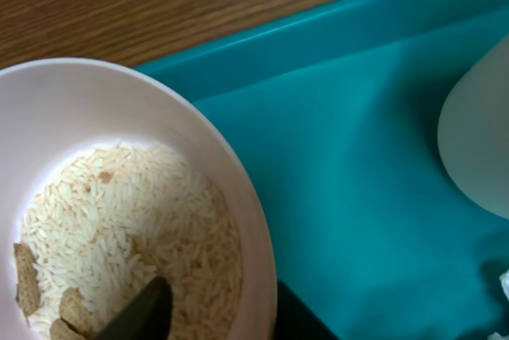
**Which lateral direction in the image, right or left, should the teal tray at (320, 88) be shifted to align with the gripper?**
left

**Along the horizontal axis, does the gripper sit right of the bowl at (53, 105)? True or false?**
true

**If the gripper has to reach the teal tray at (320, 88), which way should it move vertically in the image, up or down?**
up

